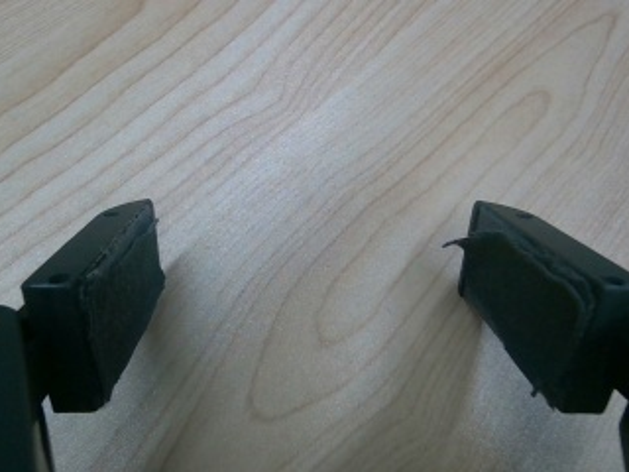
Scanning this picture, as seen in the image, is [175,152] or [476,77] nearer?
[175,152]

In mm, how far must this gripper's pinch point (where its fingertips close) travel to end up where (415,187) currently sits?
33

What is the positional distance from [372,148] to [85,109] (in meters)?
0.087

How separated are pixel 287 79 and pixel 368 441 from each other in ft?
0.342

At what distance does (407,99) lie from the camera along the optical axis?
5.30 inches

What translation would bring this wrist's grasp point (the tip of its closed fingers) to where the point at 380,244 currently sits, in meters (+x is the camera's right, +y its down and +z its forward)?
(0.016, 0.000, 0.001)

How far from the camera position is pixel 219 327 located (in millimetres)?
100

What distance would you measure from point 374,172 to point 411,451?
7.0cm

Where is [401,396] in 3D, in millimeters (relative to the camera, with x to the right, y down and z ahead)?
(19, 36, 97)

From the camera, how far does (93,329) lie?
0.062m

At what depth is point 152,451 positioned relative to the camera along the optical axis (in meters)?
0.088

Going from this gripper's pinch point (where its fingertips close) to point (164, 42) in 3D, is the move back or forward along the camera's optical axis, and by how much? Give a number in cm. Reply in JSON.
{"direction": "forward", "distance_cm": 2.5}

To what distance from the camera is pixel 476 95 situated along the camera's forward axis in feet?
0.451

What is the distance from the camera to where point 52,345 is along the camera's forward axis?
0.061m

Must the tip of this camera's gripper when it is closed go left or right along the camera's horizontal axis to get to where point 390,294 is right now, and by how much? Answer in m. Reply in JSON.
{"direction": "right", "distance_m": 0.018}

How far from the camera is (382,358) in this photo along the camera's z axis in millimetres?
100

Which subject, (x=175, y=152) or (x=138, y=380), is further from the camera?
(x=175, y=152)

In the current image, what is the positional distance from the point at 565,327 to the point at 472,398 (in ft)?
0.122

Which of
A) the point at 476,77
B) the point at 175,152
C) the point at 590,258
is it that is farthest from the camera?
the point at 476,77

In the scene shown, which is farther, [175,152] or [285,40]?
[285,40]

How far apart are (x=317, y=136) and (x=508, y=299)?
69 millimetres

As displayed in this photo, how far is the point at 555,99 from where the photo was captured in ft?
0.458

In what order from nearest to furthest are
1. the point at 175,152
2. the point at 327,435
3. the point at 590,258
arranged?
the point at 590,258 < the point at 327,435 < the point at 175,152

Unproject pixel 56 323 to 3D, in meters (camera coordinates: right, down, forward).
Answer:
(-0.038, 0.013, 0.060)

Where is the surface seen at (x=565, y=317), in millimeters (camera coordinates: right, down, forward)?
(38, 13, 69)

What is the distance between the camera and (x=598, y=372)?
0.069m

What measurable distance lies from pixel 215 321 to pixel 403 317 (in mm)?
45
